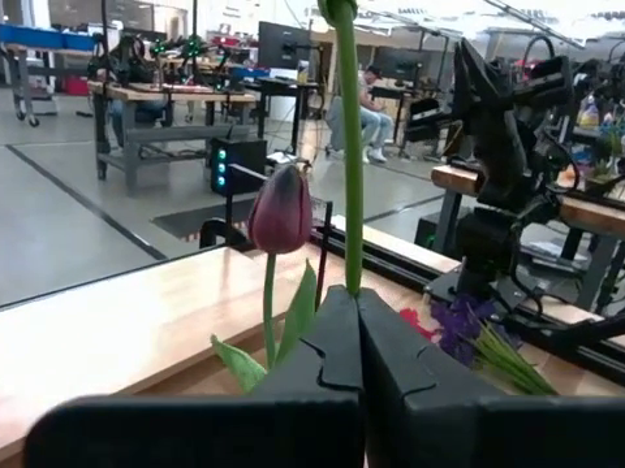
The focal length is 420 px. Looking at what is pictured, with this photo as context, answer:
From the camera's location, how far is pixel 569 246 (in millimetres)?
2647

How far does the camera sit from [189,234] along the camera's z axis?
9.657 feet

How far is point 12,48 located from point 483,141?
19.986 feet

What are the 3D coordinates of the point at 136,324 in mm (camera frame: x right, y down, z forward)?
(-198, 102, 475)

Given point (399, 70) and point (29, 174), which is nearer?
point (29, 174)

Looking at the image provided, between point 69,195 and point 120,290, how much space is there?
10.868 feet

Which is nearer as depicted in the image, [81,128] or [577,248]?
[577,248]

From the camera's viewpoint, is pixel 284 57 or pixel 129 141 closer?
pixel 129 141

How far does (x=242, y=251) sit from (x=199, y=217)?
2609mm

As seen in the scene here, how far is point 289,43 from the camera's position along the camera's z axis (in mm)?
4127

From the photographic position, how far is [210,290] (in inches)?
21.97

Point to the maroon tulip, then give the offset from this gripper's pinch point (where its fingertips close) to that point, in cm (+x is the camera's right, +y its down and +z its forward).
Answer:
(279,207), offset (-2.9, -3.4, 10.7)

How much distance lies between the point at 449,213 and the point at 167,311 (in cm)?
149.8

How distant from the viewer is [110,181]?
380.6cm

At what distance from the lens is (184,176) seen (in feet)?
13.82

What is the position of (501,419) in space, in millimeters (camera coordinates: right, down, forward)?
(18, 18, 40)

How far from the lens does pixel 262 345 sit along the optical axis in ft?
1.73

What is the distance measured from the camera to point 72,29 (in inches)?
204.78
